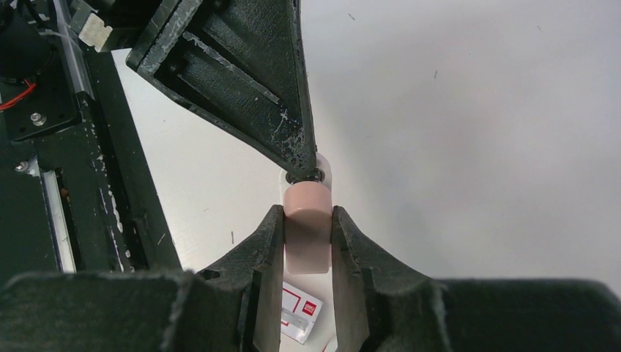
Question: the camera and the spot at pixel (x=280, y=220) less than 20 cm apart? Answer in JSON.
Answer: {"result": true}

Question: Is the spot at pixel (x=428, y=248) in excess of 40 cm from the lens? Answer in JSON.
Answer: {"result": false}

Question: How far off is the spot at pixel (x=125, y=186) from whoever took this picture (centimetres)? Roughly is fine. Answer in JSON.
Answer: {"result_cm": 33}

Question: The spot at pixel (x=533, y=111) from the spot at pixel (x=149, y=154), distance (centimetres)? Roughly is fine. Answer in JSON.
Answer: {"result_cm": 44}

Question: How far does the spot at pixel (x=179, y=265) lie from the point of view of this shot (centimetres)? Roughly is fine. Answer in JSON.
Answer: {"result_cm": 30}

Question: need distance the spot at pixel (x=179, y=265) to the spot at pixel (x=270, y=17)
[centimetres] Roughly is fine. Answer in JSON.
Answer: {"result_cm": 26}

